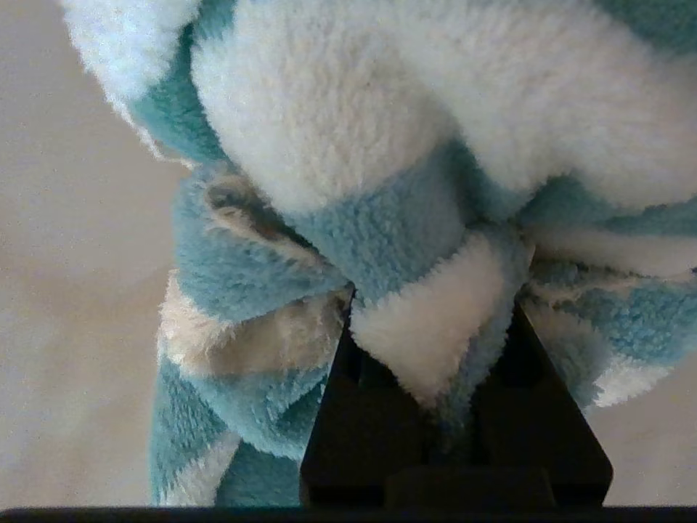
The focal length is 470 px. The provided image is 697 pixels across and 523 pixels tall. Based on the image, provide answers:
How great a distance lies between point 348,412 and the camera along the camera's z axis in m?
0.08

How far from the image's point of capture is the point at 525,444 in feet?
0.22

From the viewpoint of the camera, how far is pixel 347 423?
81 mm

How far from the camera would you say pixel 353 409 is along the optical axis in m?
0.08
